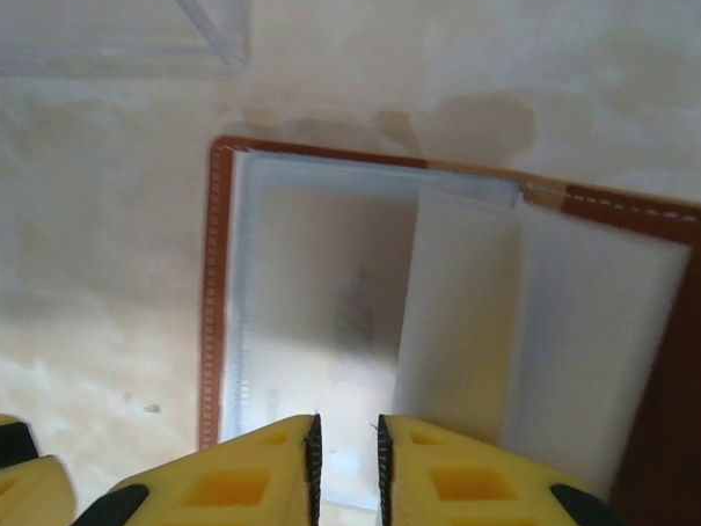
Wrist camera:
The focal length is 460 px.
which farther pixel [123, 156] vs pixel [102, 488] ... Pixel [102, 488].
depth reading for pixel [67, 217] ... 14.2 centimetres.
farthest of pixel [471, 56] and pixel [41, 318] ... Pixel [41, 318].
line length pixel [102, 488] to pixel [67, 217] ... 10.1 centimetres.
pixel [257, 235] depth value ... 13.1 centimetres.
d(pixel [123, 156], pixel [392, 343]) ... 9.6 centimetres.
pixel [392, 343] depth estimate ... 12.9 centimetres.
